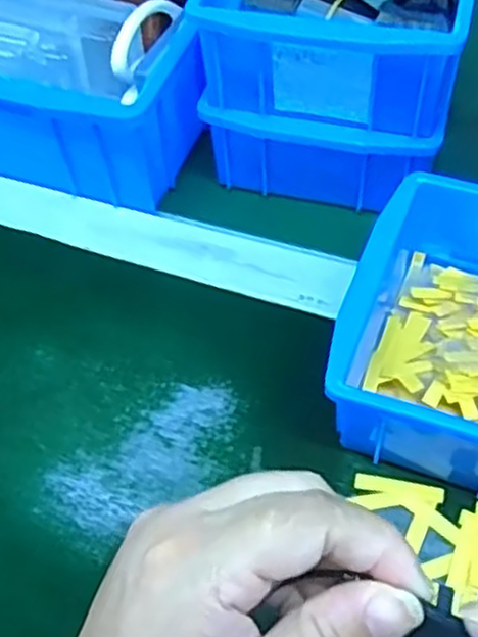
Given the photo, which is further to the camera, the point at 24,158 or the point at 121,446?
the point at 24,158

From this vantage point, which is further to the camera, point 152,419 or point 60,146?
point 60,146

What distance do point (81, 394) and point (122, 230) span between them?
11.3 centimetres

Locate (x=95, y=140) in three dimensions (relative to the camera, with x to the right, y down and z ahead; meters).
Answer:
(-0.080, -0.099, 0.426)

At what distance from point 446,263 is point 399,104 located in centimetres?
8.7

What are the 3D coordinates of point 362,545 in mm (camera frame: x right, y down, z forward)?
(31, 58, 194)

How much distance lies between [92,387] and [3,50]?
21.3 cm

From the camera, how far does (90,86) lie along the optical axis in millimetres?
471

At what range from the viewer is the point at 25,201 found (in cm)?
47.8

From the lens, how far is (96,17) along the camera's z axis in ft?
1.53

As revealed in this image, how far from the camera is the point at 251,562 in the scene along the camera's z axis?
0.603 ft

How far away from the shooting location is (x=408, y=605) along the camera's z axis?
192mm

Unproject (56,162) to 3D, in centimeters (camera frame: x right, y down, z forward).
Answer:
(-10.9, -9.3, 45.3)

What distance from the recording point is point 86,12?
0.46 metres

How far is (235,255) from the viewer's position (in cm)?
44.2

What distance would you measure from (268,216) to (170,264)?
0.07m

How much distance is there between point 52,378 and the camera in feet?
1.30

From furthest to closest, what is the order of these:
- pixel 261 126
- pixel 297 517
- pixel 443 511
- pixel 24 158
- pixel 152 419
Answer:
pixel 24 158 > pixel 261 126 > pixel 152 419 > pixel 443 511 > pixel 297 517

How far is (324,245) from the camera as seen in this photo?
454mm

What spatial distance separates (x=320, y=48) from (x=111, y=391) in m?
0.20

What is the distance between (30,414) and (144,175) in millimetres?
152

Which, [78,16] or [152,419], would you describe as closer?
[152,419]

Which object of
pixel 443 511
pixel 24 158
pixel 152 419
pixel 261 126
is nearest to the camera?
pixel 443 511
